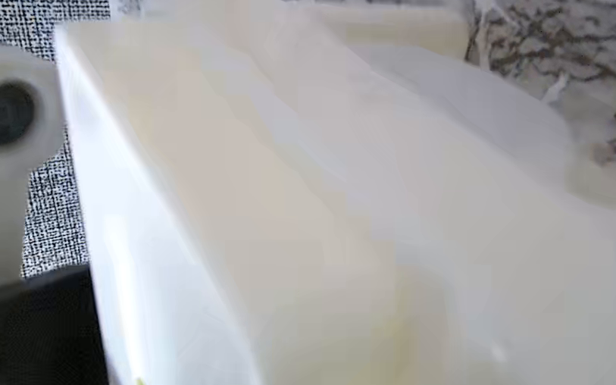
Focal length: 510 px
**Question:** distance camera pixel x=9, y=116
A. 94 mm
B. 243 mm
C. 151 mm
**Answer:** C.

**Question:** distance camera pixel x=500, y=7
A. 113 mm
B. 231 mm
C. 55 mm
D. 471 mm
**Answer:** A.

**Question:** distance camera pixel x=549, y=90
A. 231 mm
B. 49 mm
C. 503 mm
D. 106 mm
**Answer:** D.

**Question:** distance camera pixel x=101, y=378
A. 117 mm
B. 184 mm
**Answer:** B.

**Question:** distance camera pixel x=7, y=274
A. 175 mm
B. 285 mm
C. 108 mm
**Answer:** A.

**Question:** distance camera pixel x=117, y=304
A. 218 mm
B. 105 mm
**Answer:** B.

